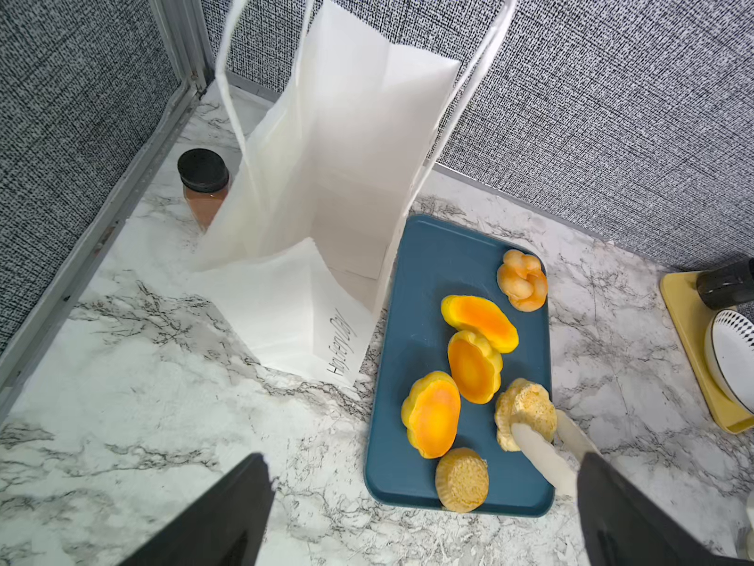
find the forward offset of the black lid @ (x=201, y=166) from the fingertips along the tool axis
28 centimeters forward.
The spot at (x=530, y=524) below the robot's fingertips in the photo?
Yes.
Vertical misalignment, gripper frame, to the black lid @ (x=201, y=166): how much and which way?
Roughly 5 centimeters up.
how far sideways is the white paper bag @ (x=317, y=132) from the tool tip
Maybe 9 centimeters left.
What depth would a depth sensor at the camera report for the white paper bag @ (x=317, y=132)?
29 centimeters from the camera.
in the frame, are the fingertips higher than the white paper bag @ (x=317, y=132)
No.
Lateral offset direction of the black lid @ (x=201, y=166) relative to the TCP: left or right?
Confirmed: left.
